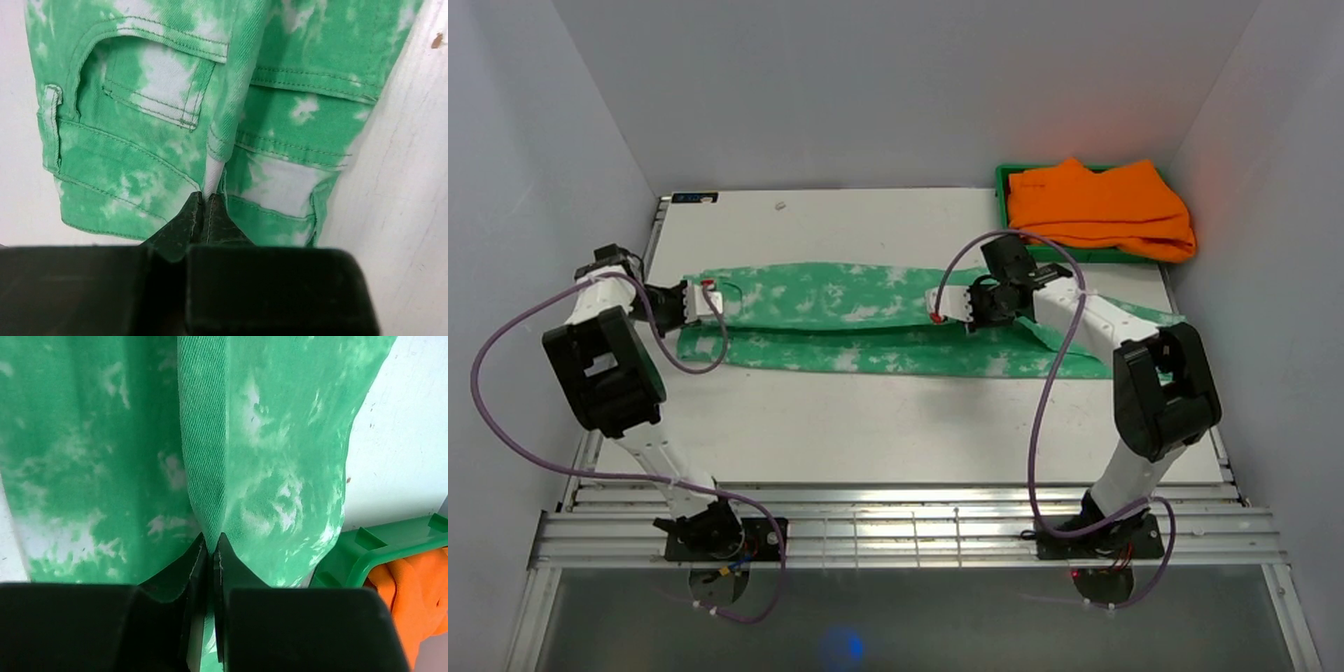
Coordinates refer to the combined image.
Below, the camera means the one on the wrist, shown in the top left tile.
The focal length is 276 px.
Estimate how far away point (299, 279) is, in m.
0.032
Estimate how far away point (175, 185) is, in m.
0.189
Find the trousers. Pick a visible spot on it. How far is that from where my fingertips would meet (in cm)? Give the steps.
Where the fingertips would meet: at (208, 201), depth ~ 14.9 cm
Trousers: at (140, 147), depth ~ 19.0 cm
Ahead = object depth - fingertip depth = 19.0 - 14.9 = 4.1 cm
Right of the fingertips ~ -4.9 cm
Down from the fingertips ~ -3.3 cm
Distance = sqrt(ahead**2 + right**2 + down**2) = sqrt(4.1**2 + (-4.9)**2 + (-3.3)**2) = 7.2 cm
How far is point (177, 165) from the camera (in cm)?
18.6
